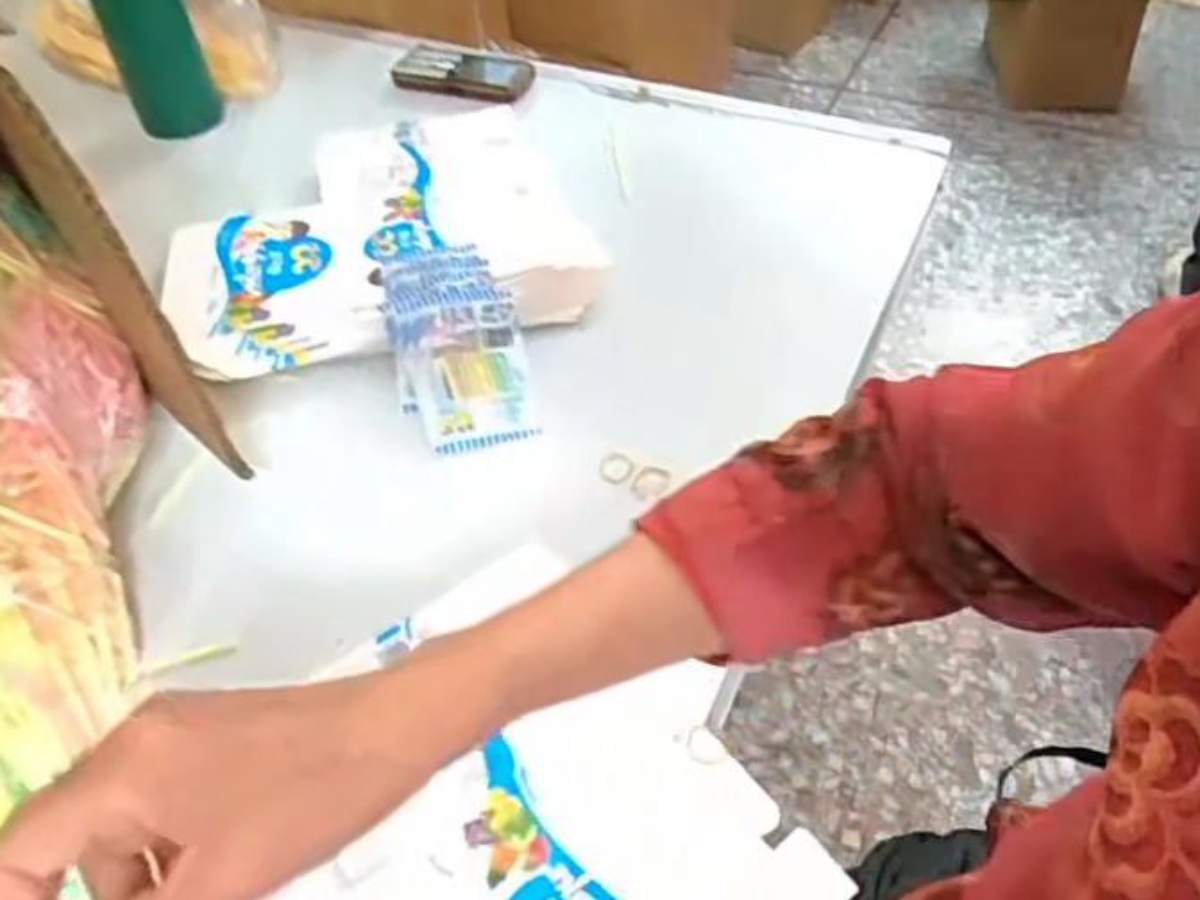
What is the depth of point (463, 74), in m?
0.925
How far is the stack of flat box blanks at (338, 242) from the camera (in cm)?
74.4
